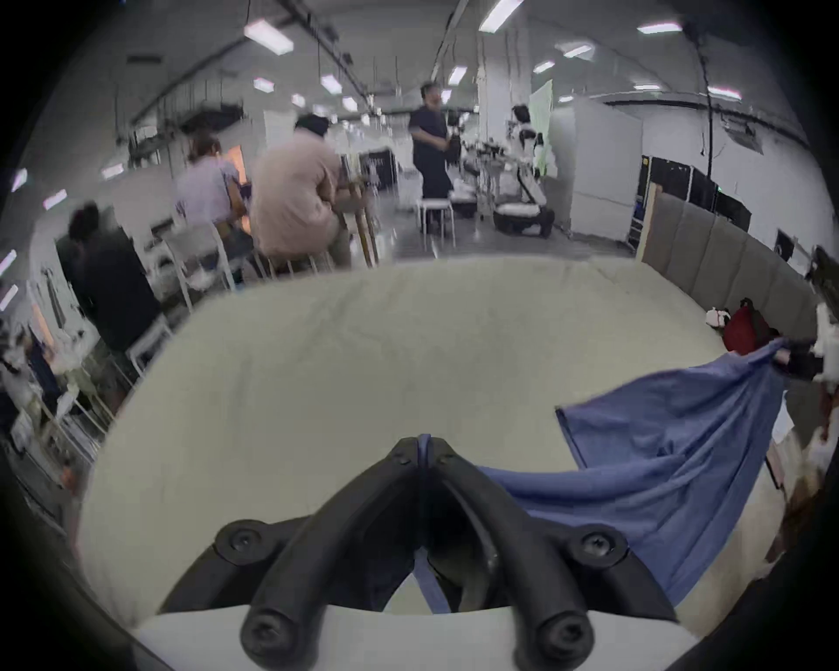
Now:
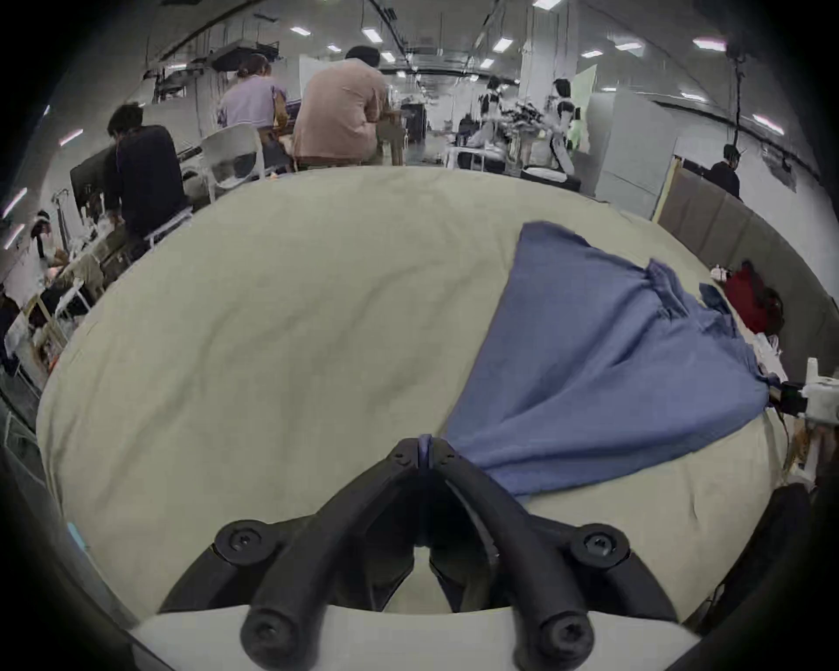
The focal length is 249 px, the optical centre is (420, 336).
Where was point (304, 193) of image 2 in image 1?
[253, 344]
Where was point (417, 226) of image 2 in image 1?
[354, 434]
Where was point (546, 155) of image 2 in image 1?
[515, 187]
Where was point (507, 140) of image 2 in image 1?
[476, 174]
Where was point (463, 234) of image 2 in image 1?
hidden
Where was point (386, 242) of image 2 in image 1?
[324, 472]
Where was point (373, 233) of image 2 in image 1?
[312, 452]
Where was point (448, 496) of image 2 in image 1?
on the gripper
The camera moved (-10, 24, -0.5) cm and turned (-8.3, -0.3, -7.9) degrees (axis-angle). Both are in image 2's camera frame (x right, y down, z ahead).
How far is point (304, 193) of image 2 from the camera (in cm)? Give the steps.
Same point in image 1: (253, 344)
Lens distortion: too large to triangulate
Depth: about 49.5 cm
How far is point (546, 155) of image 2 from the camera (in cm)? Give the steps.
Same point in image 1: (515, 187)
Lens distortion: too large to triangulate
Depth: about 234.7 cm
